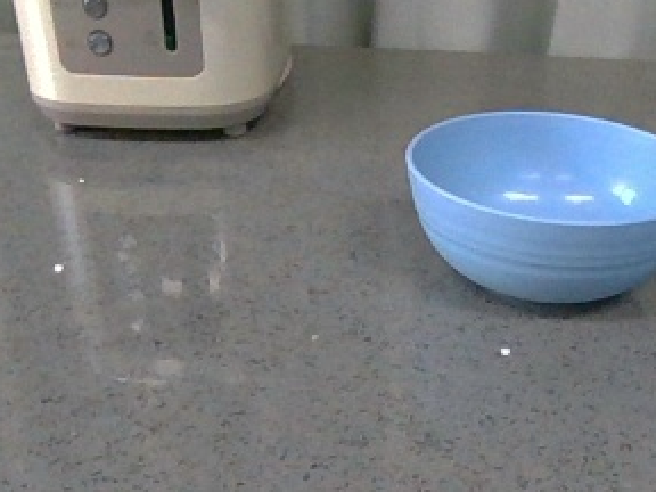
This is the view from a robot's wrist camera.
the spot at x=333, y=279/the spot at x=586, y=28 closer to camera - the spot at x=333, y=279
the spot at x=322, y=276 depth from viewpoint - 43.3 centimetres
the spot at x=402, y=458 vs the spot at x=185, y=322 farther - the spot at x=185, y=322
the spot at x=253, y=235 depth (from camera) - 47.2 centimetres
